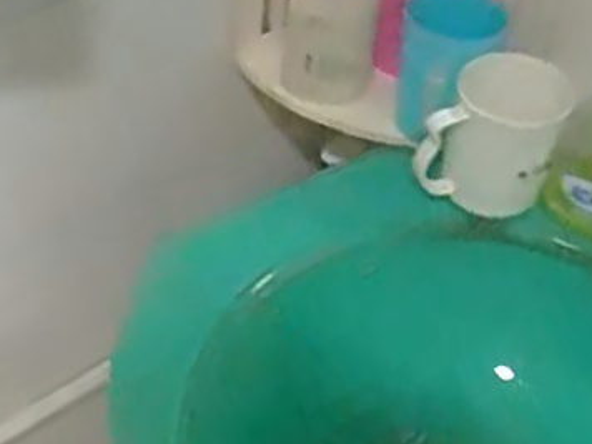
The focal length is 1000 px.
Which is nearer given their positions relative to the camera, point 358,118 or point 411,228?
point 411,228

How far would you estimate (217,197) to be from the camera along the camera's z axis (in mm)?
964

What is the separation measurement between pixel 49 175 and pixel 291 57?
9.16 inches

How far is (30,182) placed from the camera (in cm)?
85.2

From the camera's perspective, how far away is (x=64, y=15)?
0.787 meters

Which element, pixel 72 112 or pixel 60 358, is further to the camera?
pixel 60 358

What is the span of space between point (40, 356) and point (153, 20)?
1.201 ft

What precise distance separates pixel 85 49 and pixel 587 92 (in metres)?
0.399

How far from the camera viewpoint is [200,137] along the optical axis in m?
0.911

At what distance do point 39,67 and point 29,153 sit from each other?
0.283ft

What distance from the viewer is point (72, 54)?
0.792 m

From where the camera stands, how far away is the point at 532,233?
2.625 ft

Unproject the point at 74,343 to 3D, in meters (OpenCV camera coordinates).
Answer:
(-0.222, 0.121, 0.998)

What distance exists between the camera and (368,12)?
82.9 centimetres

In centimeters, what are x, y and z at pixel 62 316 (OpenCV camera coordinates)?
(-22.7, 9.2, 97.0)

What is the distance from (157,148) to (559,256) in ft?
1.173

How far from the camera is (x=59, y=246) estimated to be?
0.920m

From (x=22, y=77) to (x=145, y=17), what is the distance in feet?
0.382

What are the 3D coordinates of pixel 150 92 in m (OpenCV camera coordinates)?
(-0.124, -0.110, 0.849)

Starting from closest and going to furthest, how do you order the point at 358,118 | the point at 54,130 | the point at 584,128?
the point at 584,128
the point at 54,130
the point at 358,118

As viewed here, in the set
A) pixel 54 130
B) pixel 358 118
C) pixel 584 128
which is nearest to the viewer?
pixel 584 128

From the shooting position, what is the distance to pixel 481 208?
79.8 centimetres
